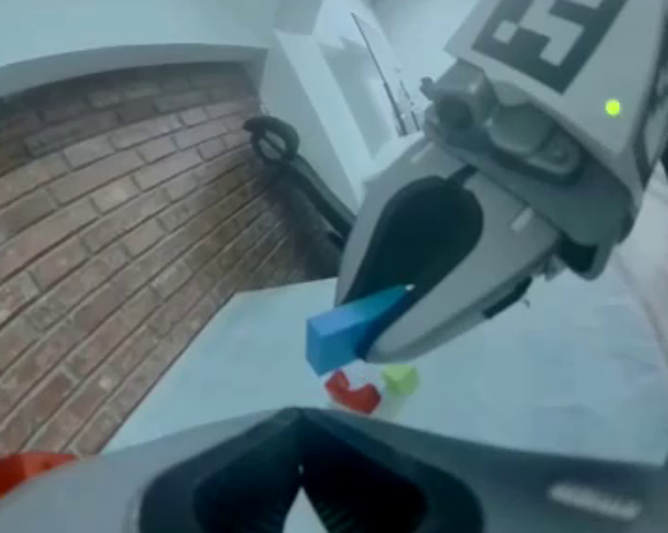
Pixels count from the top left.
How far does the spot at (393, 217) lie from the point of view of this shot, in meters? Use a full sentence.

Seen from the camera, the spot at (393, 217) lies at a depth of 0.152 meters.

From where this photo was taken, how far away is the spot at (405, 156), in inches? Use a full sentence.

Looking through the camera, the spot at (405, 156) is about 6.0 inches away.

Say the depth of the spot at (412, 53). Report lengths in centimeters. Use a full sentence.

Along the camera's viewing axis, the spot at (412, 53) is 386.6 centimeters out.

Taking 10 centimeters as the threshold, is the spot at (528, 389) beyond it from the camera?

yep

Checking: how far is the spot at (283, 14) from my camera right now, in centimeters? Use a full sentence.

Along the camera's viewing axis, the spot at (283, 14) is 87.2 centimeters out.

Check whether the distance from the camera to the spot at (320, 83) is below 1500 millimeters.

yep

